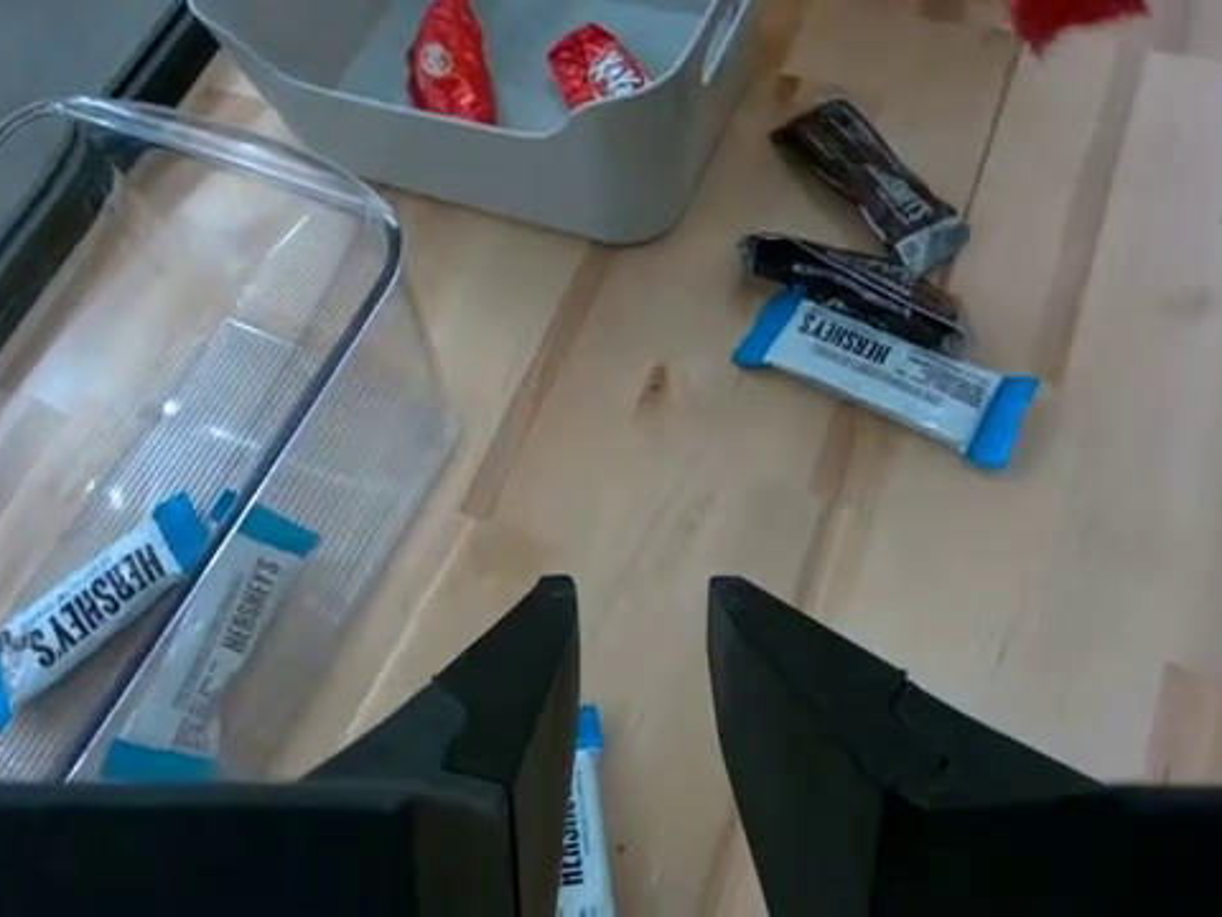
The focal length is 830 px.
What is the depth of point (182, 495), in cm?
29.9
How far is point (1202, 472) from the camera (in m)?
0.253
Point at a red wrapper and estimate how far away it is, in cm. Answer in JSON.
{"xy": [599, 72], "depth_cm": 33.4}
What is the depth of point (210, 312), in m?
0.345
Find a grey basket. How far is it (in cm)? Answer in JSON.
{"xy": [589, 169], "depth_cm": 27.7}
